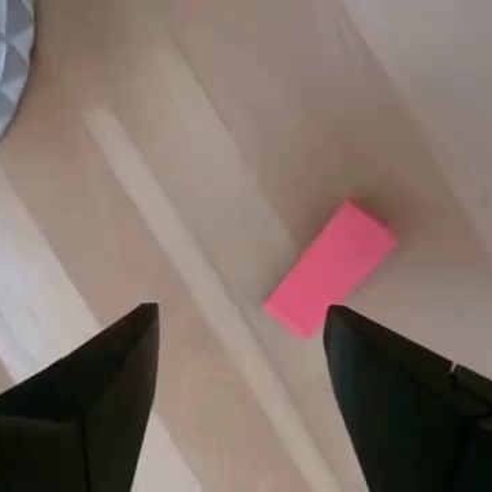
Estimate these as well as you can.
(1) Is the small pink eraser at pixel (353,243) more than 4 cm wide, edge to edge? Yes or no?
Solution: no
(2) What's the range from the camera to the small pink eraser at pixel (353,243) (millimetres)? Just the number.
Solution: 137
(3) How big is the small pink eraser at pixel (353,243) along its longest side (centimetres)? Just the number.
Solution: 4.7
